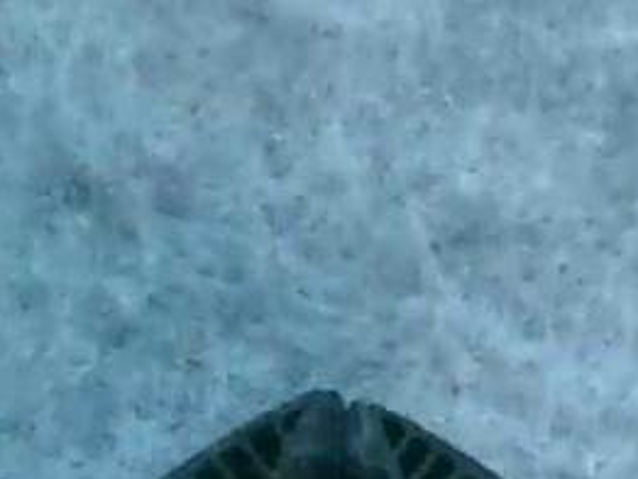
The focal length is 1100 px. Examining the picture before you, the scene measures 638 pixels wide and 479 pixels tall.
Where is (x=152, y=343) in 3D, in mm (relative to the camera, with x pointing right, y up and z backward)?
(-20, -13, -138)

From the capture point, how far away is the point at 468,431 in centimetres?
13.2

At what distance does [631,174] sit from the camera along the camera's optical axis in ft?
0.433

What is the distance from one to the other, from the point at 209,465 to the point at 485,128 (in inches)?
2.11

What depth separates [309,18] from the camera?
0.458 ft

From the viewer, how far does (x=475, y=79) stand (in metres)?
0.136

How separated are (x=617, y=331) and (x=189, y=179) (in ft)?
0.184

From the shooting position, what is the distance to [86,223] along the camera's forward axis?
14.1 centimetres

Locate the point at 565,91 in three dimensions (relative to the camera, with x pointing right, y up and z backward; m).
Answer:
(0.031, 0.018, -0.134)

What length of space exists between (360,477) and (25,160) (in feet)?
0.200

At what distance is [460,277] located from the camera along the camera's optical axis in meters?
0.134

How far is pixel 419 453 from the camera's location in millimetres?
115

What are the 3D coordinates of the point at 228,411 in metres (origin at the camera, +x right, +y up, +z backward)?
(-0.011, -0.021, -0.136)

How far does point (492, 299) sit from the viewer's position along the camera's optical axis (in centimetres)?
13.3

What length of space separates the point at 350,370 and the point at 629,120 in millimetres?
46

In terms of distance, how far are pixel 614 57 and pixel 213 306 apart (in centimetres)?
5.8

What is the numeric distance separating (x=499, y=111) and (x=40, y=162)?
0.191 ft

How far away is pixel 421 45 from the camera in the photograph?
0.450 ft
